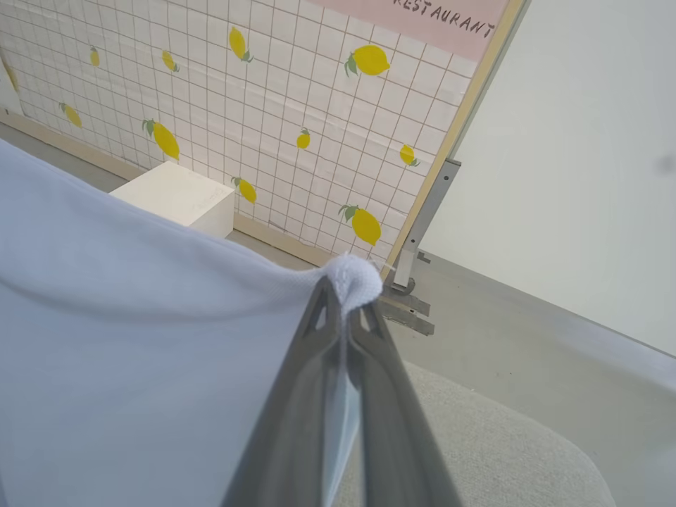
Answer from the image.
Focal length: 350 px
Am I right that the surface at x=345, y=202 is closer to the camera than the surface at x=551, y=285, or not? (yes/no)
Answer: Yes
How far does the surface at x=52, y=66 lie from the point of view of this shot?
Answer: Approximately 913 mm.
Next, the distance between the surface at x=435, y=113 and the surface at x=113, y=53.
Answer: Roughly 796 mm in a straight line.
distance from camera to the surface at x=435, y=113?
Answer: 677 mm from the camera.
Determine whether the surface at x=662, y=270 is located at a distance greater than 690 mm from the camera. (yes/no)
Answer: Yes
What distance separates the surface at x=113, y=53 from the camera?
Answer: Approximately 829 mm.
